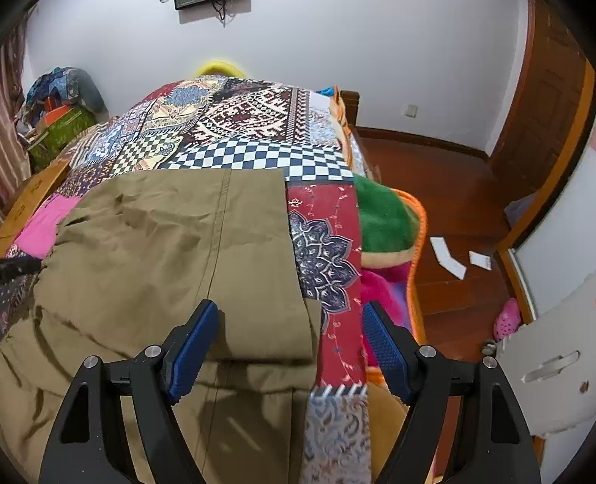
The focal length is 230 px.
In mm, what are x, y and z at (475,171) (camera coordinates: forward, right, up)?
(1345, 1352, 540)

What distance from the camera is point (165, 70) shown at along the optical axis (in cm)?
97.0

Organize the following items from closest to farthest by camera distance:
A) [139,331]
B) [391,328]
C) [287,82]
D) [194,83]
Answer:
[391,328] → [139,331] → [194,83] → [287,82]

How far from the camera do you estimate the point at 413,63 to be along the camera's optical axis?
1.00 metres

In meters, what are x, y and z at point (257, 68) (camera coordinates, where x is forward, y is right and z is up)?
(1.072, -0.227, 1.009)

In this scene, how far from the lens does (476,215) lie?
1.05 m

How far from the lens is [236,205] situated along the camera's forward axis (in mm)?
206

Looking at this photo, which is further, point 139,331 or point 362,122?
point 362,122

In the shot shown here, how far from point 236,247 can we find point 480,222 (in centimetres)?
136.3

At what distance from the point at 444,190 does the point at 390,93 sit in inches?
27.62

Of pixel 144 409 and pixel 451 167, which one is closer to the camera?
pixel 144 409

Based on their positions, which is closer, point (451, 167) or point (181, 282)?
point (181, 282)

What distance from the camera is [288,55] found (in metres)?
1.02

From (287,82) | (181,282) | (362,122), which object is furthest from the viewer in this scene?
(362,122)

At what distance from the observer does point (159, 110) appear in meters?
0.39

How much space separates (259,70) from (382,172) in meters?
0.93

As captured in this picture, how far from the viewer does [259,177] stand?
0.763ft

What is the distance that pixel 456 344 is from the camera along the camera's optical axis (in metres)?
0.64

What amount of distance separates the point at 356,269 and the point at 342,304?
3.2 cm

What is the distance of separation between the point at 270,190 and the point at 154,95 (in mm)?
514

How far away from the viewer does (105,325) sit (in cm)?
11.6

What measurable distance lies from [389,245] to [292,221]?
0.10 m

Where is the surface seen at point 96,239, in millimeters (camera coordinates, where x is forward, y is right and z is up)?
(161, -189, 3)
